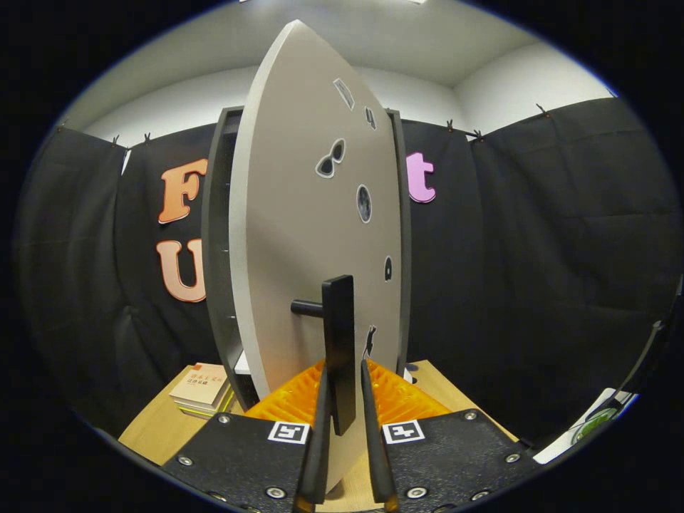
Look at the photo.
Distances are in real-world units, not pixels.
I want to know how far the spot at pixel (291, 435) is from the spot at pixel (164, 380). Roughly is fine. Spell it out.
one hundred twenty-eight centimetres

How far is the spot at pixel (424, 420) from me, looking through this camera? Roughly is fine. Spell it out.
six centimetres

Please determine how far apart the spot at pixel (424, 420) and the spot at pixel (453, 249) are. Roughly is fine. Spell it out.
ninety-seven centimetres

Could you estimate how far the spot at pixel (291, 435) is from the camera? Roughly is fine. Spell it out.
six centimetres

Is the spot at pixel (164, 380) less than 50 centimetres from the camera?
nope

What depth would a depth sensor at the camera report for the spot at pixel (214, 184)? Roughly is fine. Spell it out.
thirty-seven centimetres

